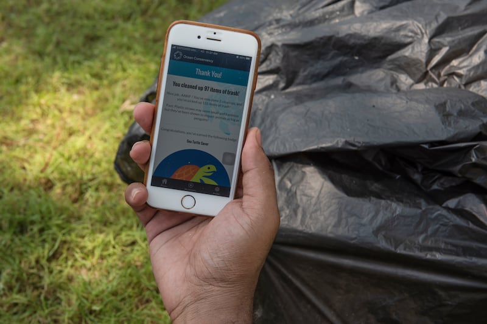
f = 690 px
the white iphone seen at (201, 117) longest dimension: 13.7 cm
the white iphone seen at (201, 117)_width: 6.6 cm
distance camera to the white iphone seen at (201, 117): 49.8 cm
